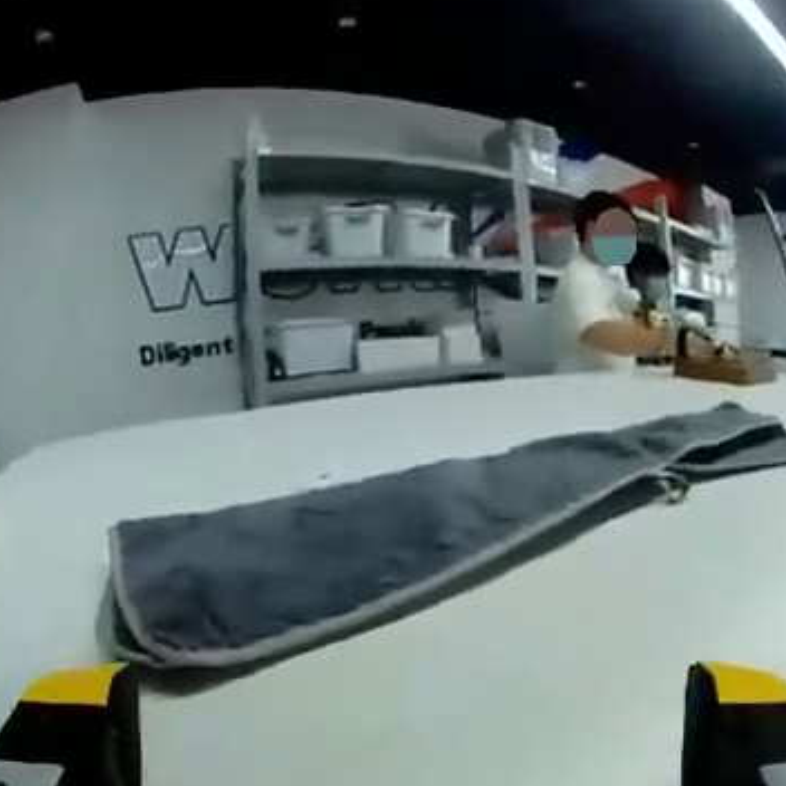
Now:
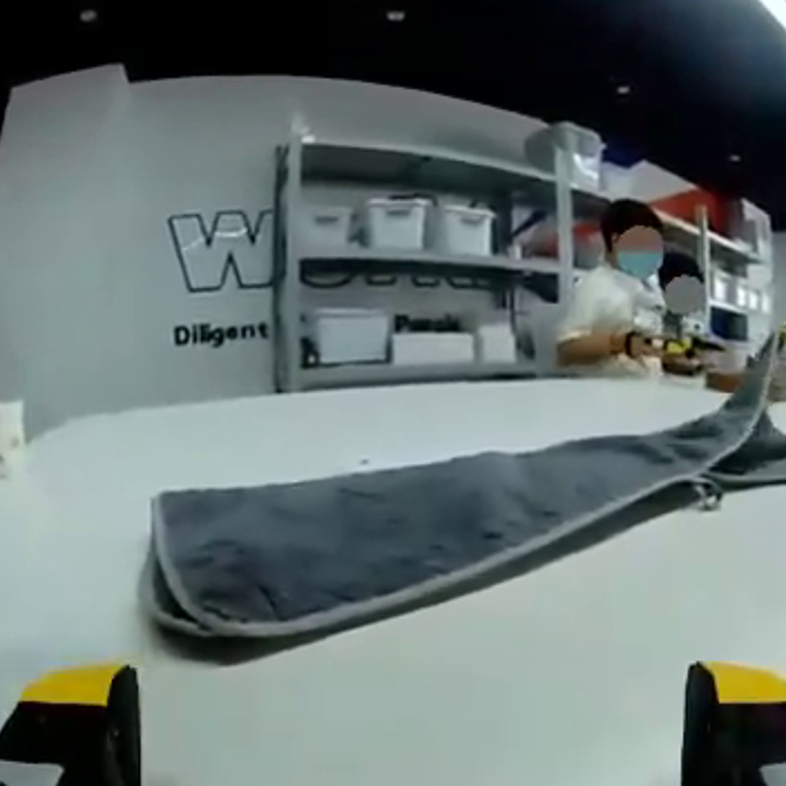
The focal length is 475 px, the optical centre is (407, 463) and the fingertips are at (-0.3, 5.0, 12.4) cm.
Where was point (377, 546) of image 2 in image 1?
[333, 564]
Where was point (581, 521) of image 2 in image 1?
[542, 525]
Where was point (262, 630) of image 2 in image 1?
[214, 659]
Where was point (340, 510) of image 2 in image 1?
[296, 529]
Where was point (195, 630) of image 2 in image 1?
[149, 662]
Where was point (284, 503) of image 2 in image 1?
[241, 525]
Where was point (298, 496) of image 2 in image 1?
[254, 518]
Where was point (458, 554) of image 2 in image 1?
[414, 568]
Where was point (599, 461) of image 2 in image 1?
[562, 460]
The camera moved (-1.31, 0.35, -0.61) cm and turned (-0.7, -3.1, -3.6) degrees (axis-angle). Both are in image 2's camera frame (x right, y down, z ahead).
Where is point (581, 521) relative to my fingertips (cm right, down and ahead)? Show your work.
Match in image 1: (542, 525)
Lens distortion: too large to triangulate
Depth: about 26.8 cm
Right of the camera: about 10.4 cm
Down from the camera: about 3.5 cm
From the fingertips = (right, down, depth) - fingertips = (10.4, 3.5, 26.8) - (-0.3, 5.0, 12.4) = (10.7, -1.5, 14.4) cm
Between the fingers? no
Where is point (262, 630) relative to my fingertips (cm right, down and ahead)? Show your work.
Match in image 1: (214, 659)
Lens distortion: too large to triangulate
Depth: about 18.0 cm
Right of the camera: about -5.9 cm
Down from the camera: about 6.9 cm
From the fingertips = (right, down, depth) - fingertips = (-5.9, 6.9, 18.0) - (-0.3, 5.0, 12.4) = (-5.6, 1.9, 5.6) cm
Between the fingers? no
